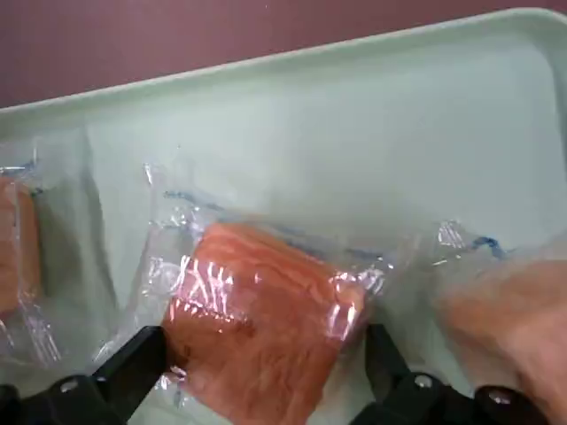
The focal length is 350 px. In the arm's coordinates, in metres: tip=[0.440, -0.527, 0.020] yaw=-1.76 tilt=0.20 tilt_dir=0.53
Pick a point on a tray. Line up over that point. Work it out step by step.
Tray: pixel (363, 141)
Where the gripper would land: (266, 328)
Offset right in the picture ≈ 0.045 m
Offset up in the picture ≈ 0.088 m
Picture right, in the arm's axes = (cos(yaw), sin(yaw)) = (cos(-1.76), sin(-1.76)) = (-0.188, -0.982)
Picture up, in the arm's axes = (-sin(yaw), cos(yaw)) = (0.982, -0.188)
Move = offset right · picture right + offset up · picture up = 0.045 · (-0.188, -0.982) + 0.088 · (0.982, -0.188) = (0.078, -0.061) m
New position = tip + move = (0.440, -0.527) + (0.078, -0.061) = (0.518, -0.588) m
Distance to move = √(0.078² + (-0.061)²) = 0.099 m
Already lined up (within 0.02 m)? 0.099 ≥ 0.02, so no
